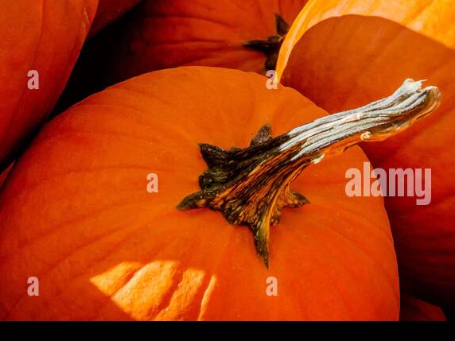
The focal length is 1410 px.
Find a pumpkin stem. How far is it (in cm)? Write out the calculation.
Pixel: (289, 156)
Endpoints: (180, 208), (436, 88)
Size in pixels = √((436 − 180)² + (208 − 88)²) = 283 px
True size ≈ 16.8 cm
Distance from the camera = focal length × true size / size in pixels = 1410 × 16.8 / 283 = 83.7 cm
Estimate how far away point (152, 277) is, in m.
0.838
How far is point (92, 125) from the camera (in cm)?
92.3
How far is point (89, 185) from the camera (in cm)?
88.2
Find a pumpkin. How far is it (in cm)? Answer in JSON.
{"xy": [196, 207], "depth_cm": 85.9}
